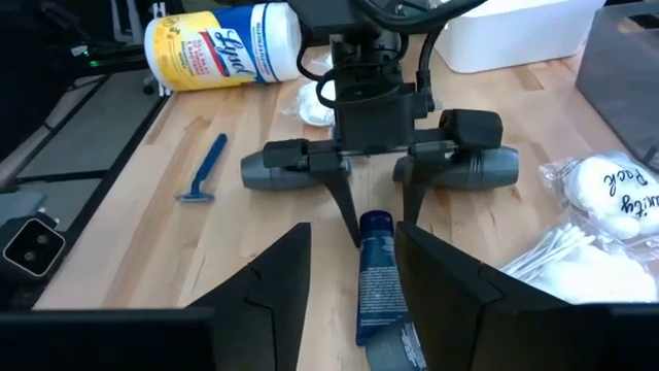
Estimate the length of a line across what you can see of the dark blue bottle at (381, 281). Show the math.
Actual size ≈ 9.3 cm
Edges: (380, 329), (384, 211)
Size in the image = sqrt((384 - 380)^2 + (329 - 211)^2) = 118 px
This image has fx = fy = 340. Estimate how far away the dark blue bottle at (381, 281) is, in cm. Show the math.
Depth = focal length * actual size / size in the image = 340 * 9.3 / 118 = 26.8 cm
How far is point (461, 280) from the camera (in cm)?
6.7
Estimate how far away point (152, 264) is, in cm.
31.8
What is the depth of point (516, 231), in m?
0.286
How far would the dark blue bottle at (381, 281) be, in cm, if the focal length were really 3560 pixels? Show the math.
Depth = focal length * actual size / size in the image = 3560 * 9.3 / 118 = 280.6 cm
